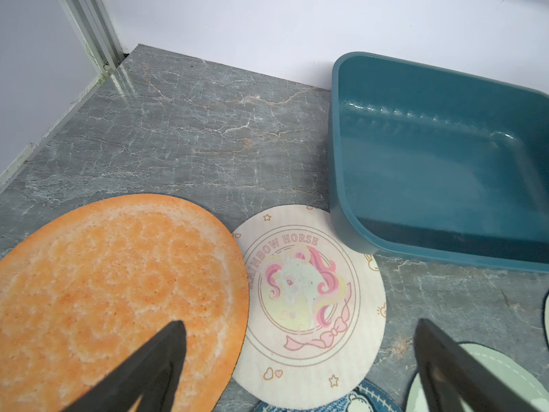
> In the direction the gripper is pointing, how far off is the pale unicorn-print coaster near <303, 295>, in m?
0.104
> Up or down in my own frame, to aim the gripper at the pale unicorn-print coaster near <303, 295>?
down
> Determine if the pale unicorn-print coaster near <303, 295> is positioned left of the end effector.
No
